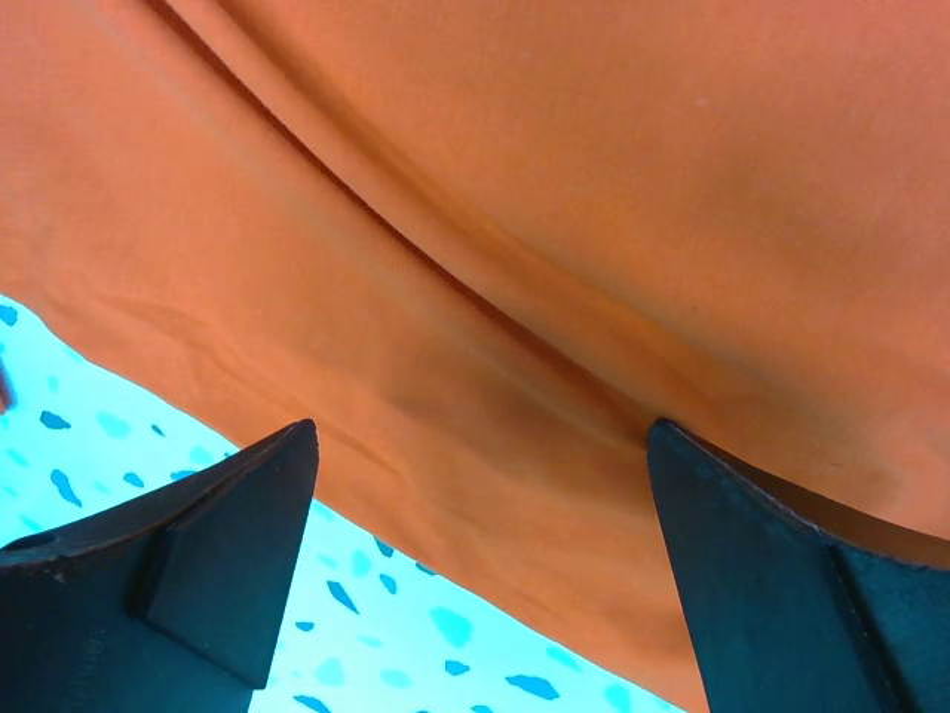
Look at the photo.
Query: In a straight line, how far is the orange cloth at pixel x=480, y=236 from the fingertips in centimeters?
Result: Approx. 5.0 cm
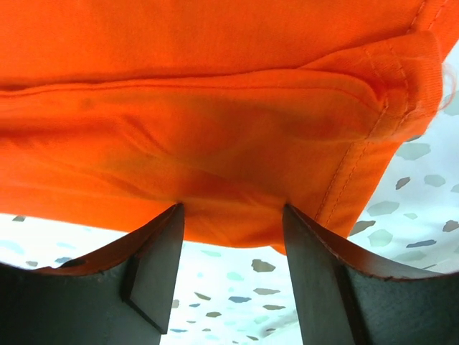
Query: In a straight line, how far is the orange cloth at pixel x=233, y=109 from the fingertips in centimeters?
Result: Approx. 5.9 cm
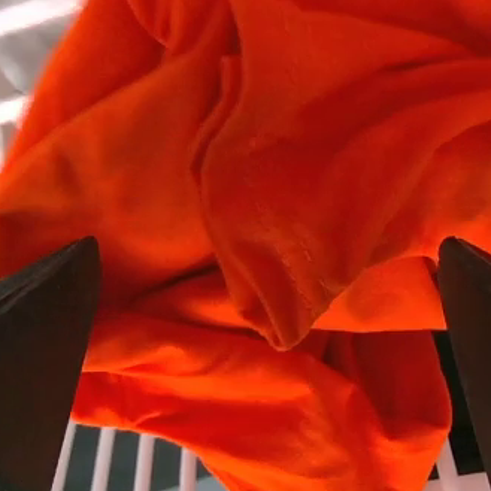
Query: In a straight line, how far is the orange cloth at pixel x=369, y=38 from the fingertips in centimeters?
Result: Approx. 5.8 cm
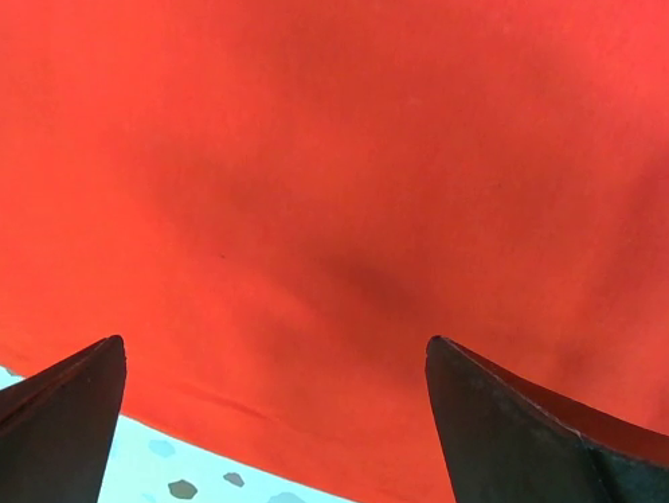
Query: In a straight line, how far is the orange cloth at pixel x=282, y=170 from the fingertips in centimeters?
Result: Approx. 6.6 cm
